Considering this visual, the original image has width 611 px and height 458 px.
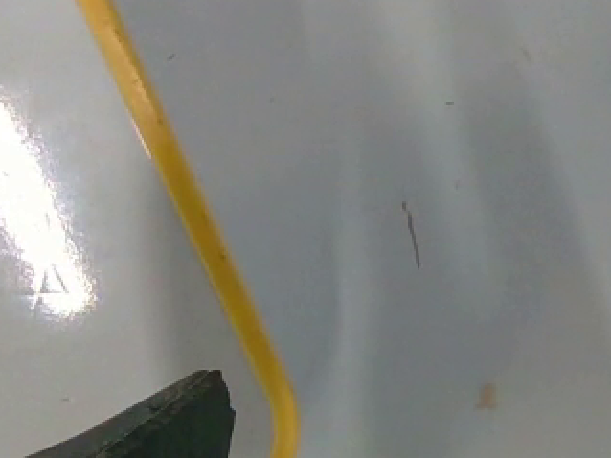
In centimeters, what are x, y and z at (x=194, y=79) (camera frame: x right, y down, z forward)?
(-3.8, -5.3, 31.2)

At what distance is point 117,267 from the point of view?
0.896ft

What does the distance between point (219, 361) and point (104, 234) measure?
0.064m

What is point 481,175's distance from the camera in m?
0.260

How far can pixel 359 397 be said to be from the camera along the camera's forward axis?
228mm

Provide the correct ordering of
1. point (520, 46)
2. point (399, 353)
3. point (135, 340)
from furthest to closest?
1. point (520, 46)
2. point (135, 340)
3. point (399, 353)

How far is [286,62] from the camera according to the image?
30.8 cm

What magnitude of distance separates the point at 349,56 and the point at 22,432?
0.162 metres

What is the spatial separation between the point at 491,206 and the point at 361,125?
56 millimetres

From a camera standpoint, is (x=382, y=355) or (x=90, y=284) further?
(x=90, y=284)

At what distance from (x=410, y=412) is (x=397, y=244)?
5.5cm

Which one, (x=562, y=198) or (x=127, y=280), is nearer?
(x=562, y=198)

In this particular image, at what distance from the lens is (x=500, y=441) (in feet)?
0.692

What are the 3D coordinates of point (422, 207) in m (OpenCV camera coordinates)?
(0.037, -0.007, 0.259)

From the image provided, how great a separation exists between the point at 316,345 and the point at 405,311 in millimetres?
27

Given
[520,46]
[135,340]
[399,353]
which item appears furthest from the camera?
[520,46]

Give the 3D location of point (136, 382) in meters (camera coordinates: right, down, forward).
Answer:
(-0.047, 0.044, 0.247)

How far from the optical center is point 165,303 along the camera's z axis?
0.855 ft

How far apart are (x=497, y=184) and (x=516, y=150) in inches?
0.59

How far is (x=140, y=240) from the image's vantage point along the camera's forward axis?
0.277 m

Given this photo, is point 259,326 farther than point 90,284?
No

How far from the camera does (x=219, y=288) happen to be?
0.259 metres

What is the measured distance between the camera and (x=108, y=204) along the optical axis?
289 mm
